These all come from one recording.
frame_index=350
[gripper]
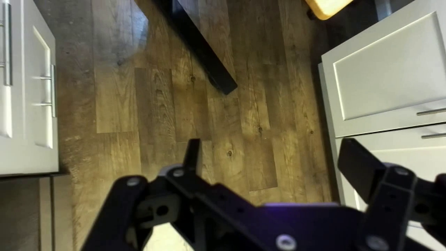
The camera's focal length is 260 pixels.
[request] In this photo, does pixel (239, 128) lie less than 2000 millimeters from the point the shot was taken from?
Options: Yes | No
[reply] Yes
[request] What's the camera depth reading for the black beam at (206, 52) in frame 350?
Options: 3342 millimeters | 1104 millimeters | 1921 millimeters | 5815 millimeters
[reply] 1104 millimeters
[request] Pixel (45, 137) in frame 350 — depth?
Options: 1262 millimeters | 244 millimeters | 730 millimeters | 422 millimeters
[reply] 730 millimeters
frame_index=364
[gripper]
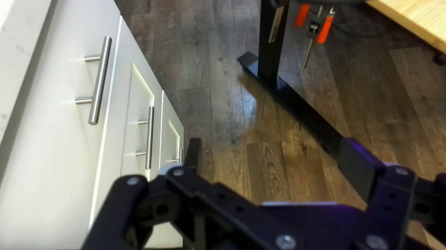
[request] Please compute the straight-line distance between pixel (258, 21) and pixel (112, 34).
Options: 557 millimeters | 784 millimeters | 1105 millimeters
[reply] 1105 millimeters
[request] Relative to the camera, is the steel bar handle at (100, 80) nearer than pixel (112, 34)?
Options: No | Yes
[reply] Yes
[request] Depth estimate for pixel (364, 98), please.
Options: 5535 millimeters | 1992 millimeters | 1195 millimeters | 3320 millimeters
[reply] 1195 millimeters
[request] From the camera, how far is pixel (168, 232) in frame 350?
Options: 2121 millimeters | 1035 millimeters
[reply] 1035 millimeters
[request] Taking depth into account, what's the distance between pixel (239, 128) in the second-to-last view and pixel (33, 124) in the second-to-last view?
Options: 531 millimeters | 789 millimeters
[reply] 789 millimeters
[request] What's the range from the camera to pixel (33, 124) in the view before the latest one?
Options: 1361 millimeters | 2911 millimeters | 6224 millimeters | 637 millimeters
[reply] 637 millimeters
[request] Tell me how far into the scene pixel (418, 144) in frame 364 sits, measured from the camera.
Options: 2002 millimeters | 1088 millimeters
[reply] 1088 millimeters
